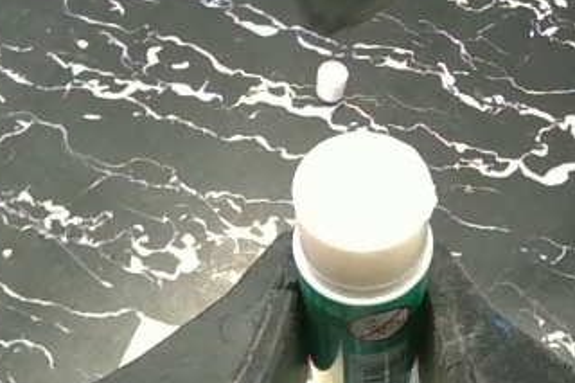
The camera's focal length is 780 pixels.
Distance of the white cap located at (365, 193) from the lens (centimetres)? 9.6 cm.
Estimate the white cap located at (365, 193)'s real width, not how big it looks in the image. I need it in centimetres. 1.6 cm.
